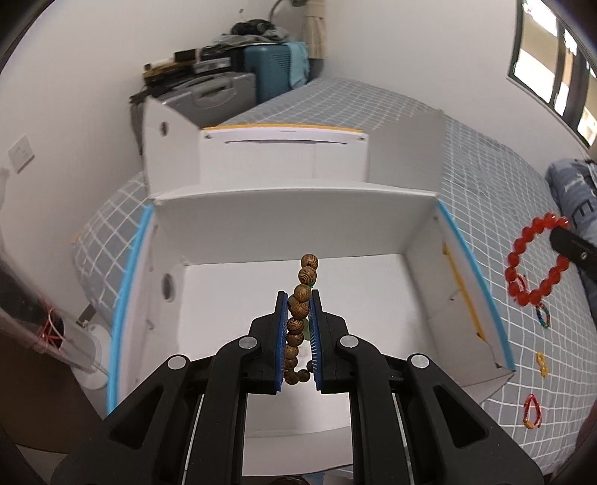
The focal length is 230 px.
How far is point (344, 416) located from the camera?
0.629 feet

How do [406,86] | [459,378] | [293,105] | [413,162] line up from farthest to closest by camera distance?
[406,86] → [293,105] → [413,162] → [459,378]

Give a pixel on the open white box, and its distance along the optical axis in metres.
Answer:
[291,219], 0.251 metres

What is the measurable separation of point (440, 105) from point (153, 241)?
127.2 cm

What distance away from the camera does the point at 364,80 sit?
94.3 centimetres

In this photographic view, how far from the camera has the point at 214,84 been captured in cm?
59.8

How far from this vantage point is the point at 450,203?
0.455 meters

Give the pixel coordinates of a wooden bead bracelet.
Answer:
(300,317)

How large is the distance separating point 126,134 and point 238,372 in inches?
36.28

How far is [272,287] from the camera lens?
0.934ft

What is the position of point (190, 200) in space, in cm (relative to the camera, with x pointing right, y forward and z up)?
(-10.5, 20.8, 4.5)

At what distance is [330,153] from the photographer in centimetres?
43.0

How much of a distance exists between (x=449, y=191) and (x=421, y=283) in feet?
1.196

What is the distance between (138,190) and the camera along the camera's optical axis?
0.372m

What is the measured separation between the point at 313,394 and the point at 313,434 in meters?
0.048

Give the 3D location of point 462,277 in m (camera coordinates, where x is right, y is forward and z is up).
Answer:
(0.182, 0.204, -0.035)

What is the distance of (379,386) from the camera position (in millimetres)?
54

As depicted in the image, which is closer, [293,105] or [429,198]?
[429,198]

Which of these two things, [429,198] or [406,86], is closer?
[429,198]
